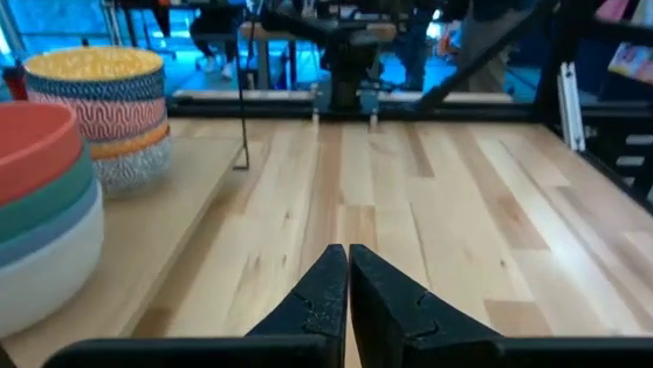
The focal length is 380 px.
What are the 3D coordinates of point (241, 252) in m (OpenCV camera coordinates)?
(-0.090, 0.072, 0.394)

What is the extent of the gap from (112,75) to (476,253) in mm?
393

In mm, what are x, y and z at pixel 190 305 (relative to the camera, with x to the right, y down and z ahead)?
(-121, 108, 328)

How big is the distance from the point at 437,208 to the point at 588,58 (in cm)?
356.5

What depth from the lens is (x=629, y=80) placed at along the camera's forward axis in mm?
2696

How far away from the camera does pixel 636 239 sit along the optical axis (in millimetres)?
425

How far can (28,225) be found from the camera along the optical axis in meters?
0.202

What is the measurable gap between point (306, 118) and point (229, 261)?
43.4 cm

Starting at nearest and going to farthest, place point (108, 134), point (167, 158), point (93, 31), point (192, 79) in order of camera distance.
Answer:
point (108, 134)
point (167, 158)
point (192, 79)
point (93, 31)

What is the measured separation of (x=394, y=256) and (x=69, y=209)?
29.0cm

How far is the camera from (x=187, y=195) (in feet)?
1.329

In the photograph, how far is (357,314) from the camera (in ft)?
0.291

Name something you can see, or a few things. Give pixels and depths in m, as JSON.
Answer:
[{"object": "pale blue bowl", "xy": [50, 234], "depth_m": 0.213}]

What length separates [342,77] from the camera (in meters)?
0.700

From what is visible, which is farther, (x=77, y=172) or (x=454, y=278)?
(x=454, y=278)

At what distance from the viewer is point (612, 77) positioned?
286.4cm

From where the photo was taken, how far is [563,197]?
1.649 feet

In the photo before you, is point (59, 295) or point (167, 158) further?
point (167, 158)
